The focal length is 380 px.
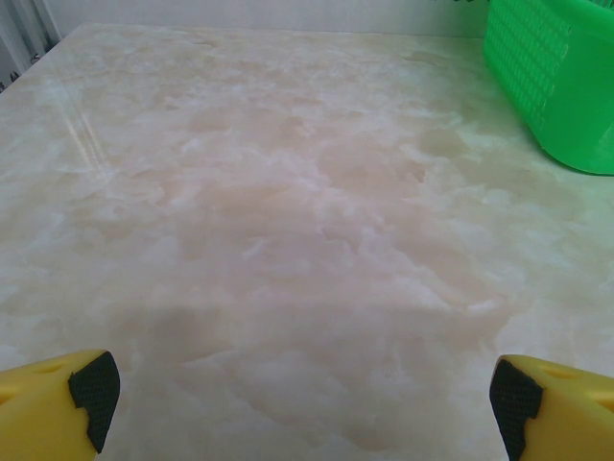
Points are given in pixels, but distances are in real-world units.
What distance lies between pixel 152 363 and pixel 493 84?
348mm

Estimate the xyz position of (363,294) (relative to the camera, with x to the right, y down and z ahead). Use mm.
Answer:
(31, 30, 185)

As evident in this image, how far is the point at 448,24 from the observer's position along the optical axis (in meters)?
0.394

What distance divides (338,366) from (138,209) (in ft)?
0.476

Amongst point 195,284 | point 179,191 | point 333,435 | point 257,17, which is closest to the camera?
point 333,435

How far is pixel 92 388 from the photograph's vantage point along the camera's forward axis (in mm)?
85

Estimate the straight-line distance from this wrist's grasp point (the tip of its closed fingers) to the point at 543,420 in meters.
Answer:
0.052

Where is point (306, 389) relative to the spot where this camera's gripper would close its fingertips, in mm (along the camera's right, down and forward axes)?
(2, 30, 61)

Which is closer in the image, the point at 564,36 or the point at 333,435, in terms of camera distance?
the point at 333,435

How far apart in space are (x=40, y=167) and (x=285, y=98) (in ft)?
0.603

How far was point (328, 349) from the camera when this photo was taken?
166mm

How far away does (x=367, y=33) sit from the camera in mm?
404

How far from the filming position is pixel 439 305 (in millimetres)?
182

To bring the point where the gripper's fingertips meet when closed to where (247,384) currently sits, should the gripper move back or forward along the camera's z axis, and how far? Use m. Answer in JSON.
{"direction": "forward", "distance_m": 0.062}

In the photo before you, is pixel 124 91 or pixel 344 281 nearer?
pixel 344 281

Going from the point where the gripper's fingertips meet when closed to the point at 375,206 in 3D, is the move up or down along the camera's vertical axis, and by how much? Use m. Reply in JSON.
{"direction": "up", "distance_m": 0.050}

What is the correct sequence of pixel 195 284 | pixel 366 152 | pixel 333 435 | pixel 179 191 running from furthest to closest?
pixel 366 152
pixel 179 191
pixel 195 284
pixel 333 435

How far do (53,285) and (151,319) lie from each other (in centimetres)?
5.6

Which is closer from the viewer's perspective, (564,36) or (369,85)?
(564,36)

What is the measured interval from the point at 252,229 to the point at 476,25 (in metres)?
0.352

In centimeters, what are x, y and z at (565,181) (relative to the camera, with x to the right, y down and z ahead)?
(17.5, -3.5, 24.6)

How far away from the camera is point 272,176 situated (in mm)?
244

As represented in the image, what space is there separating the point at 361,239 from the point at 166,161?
0.140 m

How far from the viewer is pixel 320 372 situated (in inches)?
6.27

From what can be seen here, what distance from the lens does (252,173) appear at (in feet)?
0.805

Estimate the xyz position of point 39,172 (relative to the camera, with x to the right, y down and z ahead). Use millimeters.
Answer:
(-169, -40, 242)

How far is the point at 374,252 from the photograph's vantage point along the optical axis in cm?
20.3
